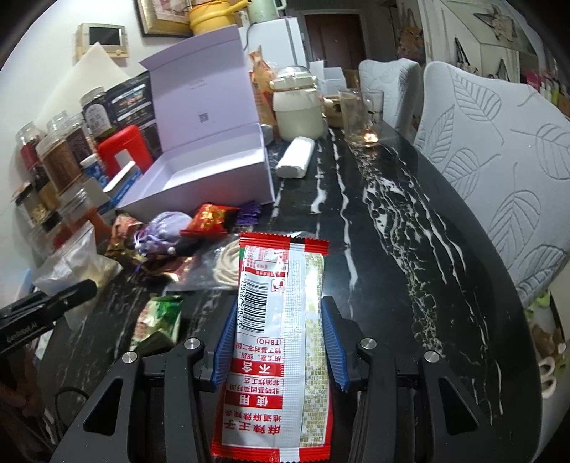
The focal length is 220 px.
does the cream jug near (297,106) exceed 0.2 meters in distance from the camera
Yes.
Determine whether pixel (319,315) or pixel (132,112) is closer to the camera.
Pixel (319,315).
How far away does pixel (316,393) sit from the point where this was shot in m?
0.087 meters.
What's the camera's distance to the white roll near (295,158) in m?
0.318 meters.
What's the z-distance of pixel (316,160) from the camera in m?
0.348 meters.
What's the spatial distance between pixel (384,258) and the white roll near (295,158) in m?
0.209 meters.
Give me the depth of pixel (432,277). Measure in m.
0.159 meters.
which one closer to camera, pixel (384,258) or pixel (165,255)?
Pixel (384,258).
